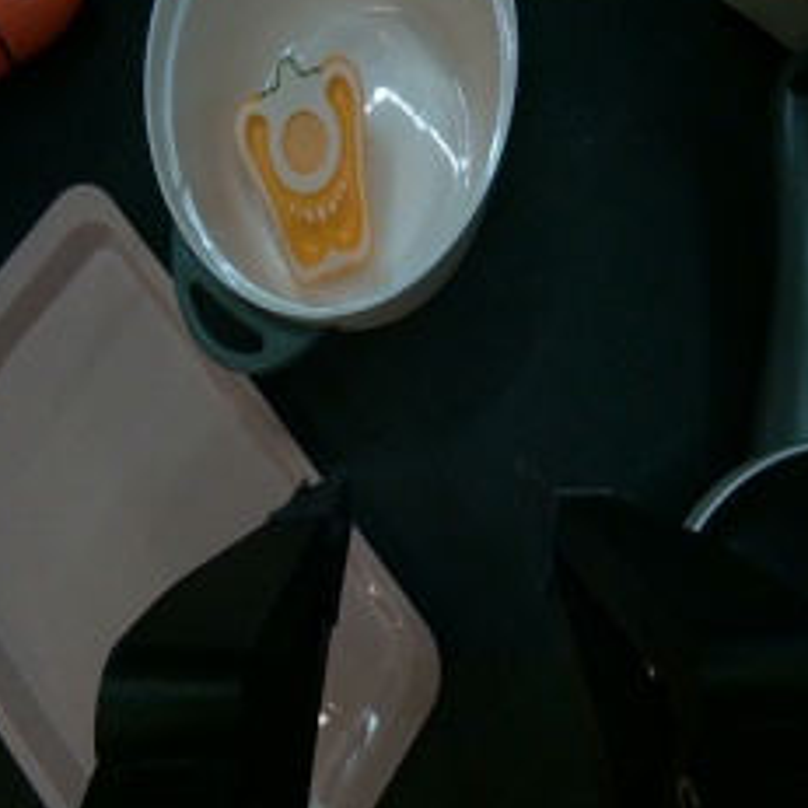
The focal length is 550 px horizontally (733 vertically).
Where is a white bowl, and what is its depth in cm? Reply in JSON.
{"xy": [435, 57], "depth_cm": 19.8}
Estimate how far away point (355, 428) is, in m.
0.205
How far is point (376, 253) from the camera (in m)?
0.198
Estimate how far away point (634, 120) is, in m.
0.199
